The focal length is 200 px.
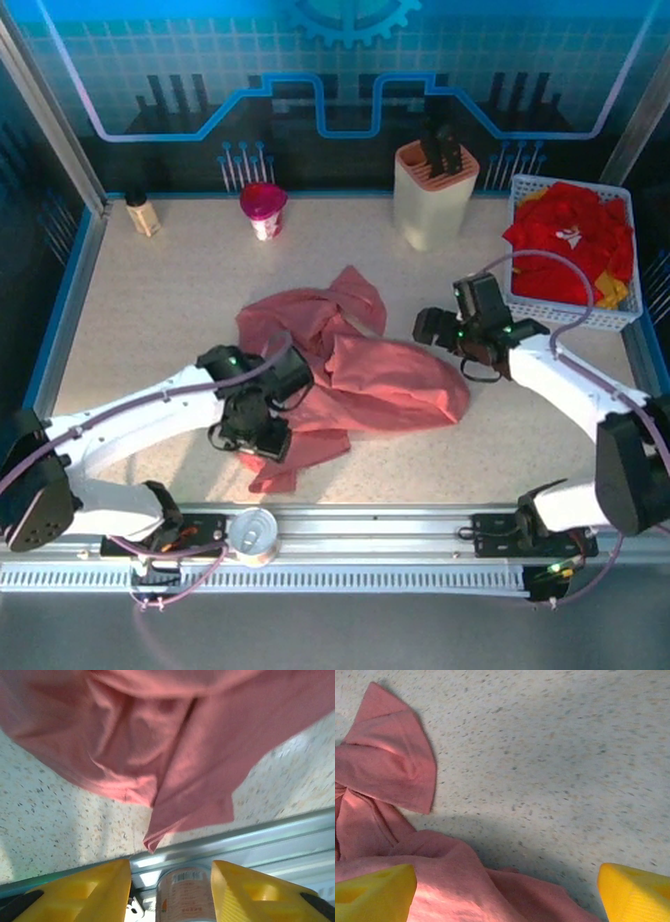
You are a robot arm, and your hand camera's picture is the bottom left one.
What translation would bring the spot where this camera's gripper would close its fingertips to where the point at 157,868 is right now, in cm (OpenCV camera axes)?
(-1.1, 3.9, 11.4)

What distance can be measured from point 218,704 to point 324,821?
145 millimetres

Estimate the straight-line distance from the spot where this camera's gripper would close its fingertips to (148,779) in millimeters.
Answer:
79

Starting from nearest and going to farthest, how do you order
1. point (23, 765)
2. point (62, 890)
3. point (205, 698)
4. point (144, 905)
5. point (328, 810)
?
1. point (62, 890)
2. point (205, 698)
3. point (23, 765)
4. point (328, 810)
5. point (144, 905)

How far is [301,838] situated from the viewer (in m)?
0.191

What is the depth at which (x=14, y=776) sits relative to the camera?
157 mm

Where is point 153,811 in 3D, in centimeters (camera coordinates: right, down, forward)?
(-1.1, 1.3, 16.3)

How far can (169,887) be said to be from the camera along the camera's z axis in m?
0.182

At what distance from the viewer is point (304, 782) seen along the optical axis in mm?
164

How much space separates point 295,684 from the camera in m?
0.130

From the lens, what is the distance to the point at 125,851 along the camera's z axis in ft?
0.644

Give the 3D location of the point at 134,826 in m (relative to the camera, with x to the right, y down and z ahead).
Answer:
(-0.030, 0.027, 0.182)

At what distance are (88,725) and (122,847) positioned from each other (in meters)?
0.112

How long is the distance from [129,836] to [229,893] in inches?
5.22

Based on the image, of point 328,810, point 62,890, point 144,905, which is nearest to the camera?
point 62,890

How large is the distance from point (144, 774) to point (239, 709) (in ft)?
0.262

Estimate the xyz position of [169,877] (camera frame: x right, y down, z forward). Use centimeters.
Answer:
(0.2, 7.7, 19.2)

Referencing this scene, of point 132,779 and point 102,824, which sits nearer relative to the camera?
point 132,779

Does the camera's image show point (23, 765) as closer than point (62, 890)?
No

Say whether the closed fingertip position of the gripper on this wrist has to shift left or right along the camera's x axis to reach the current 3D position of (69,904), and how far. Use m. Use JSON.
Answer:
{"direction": "left", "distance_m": 0.029}

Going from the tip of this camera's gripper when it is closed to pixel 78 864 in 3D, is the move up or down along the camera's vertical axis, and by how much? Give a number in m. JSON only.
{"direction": "down", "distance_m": 0.035}

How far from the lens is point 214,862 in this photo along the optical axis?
0.087 meters

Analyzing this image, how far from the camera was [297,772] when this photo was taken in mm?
160

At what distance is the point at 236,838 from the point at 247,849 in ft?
0.063

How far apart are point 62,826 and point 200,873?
133 mm

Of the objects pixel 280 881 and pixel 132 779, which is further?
pixel 132 779

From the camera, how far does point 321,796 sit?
0.170 meters
